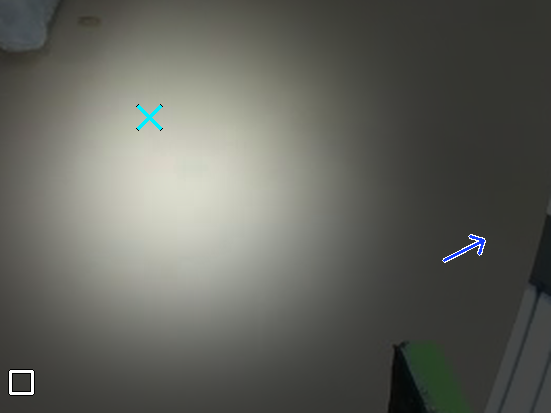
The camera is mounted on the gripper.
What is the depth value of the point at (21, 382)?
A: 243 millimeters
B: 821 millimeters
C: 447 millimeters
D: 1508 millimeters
C: 447 millimeters
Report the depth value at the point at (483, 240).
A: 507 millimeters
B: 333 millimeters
A: 507 millimeters
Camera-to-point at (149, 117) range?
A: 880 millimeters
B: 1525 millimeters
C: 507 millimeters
C: 507 millimeters
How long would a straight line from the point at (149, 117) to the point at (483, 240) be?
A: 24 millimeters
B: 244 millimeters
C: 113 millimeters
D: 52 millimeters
B: 244 millimeters
